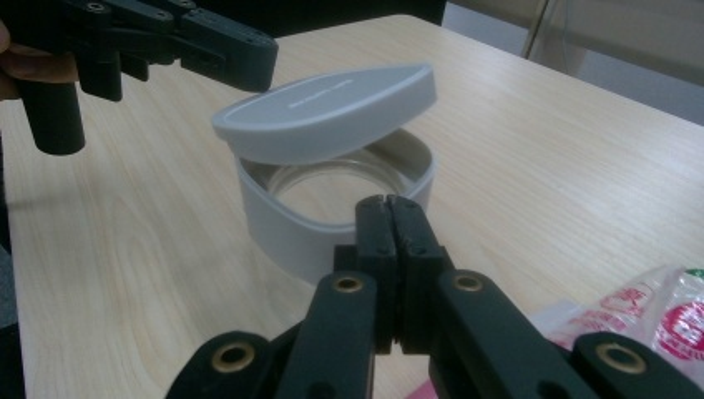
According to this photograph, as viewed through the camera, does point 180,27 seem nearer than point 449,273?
No

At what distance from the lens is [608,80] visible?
1841mm

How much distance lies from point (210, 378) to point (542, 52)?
6.017ft

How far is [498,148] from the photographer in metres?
0.339

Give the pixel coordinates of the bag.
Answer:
(656, 320)

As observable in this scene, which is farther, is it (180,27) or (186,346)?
(186,346)

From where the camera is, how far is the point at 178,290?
219 mm

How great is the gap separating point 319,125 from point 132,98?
1.133 feet

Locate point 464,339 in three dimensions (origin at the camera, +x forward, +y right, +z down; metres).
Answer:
(0.057, 0.018, 0.022)

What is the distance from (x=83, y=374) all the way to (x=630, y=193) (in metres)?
0.398

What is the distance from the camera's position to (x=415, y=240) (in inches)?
3.29

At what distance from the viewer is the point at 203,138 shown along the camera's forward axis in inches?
13.13

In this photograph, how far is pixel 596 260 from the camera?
0.247 metres

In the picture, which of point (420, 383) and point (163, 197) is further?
point (163, 197)

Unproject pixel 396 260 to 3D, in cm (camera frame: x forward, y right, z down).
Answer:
(8.0, 1.0, 1.3)

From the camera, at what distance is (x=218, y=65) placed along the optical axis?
0.535 ft

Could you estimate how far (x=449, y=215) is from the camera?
10.75 inches

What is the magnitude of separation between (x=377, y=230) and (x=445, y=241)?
176 mm
